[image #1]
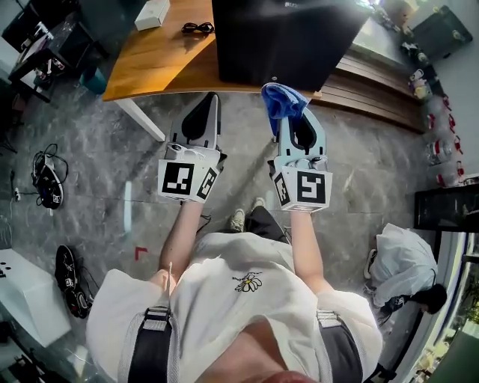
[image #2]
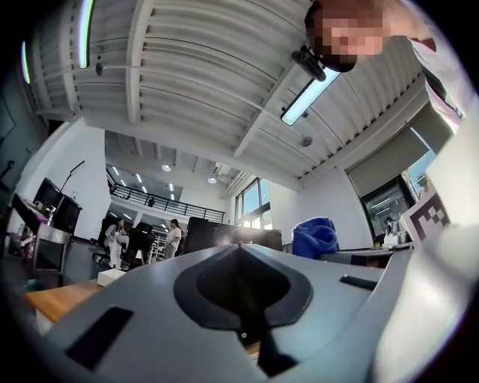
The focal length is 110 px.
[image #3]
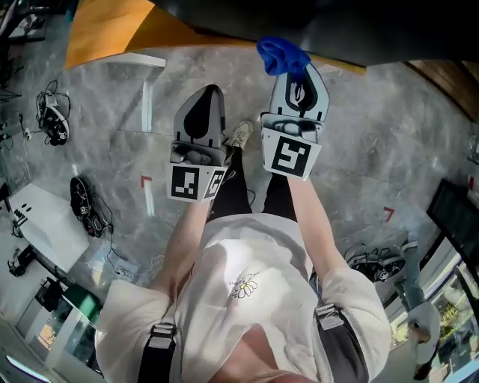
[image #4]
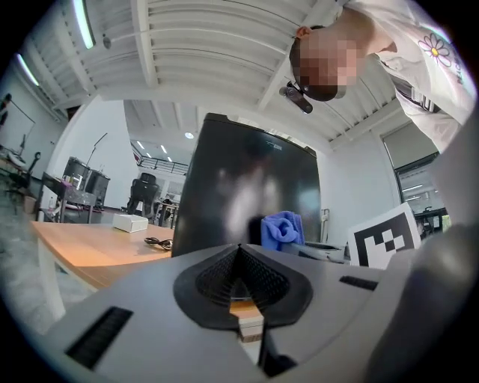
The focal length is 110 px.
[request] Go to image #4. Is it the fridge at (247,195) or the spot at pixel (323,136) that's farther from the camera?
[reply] The spot at pixel (323,136).
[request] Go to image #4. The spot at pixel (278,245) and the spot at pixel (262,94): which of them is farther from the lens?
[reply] The spot at pixel (262,94).
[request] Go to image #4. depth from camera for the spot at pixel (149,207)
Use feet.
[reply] Roughly 5.6 feet.
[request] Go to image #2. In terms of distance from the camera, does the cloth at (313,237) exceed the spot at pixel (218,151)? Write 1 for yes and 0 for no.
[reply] 0
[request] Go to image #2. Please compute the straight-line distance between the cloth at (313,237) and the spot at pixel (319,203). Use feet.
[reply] Roughly 9.1 feet.
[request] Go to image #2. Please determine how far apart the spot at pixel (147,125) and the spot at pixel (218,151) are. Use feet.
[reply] Roughly 4.5 feet.
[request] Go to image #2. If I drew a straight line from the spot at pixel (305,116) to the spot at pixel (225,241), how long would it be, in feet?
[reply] Roughly 6.7 feet.
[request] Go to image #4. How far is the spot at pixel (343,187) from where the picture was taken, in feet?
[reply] Roughly 6.1 feet.
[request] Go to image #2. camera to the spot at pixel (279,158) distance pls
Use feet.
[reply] Roughly 7.6 feet.
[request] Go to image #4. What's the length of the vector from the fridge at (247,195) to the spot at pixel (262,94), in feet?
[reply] Roughly 6.7 feet.
